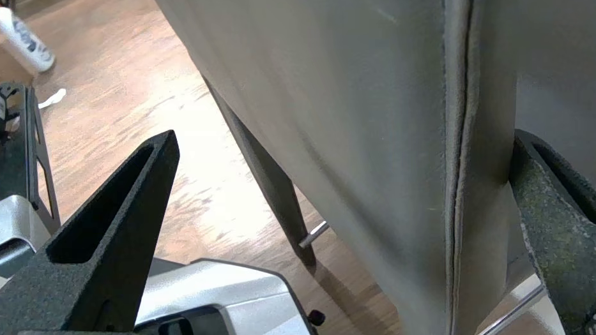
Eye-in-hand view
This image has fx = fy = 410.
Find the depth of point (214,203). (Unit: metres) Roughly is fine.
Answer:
1.00 metres
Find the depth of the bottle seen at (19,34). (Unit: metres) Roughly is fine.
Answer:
1.54 metres
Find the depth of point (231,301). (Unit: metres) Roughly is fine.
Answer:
0.64 metres
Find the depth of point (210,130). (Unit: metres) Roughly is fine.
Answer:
1.15 metres
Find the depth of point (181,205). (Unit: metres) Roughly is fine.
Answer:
1.04 metres
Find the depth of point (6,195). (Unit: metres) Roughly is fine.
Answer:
0.43 metres
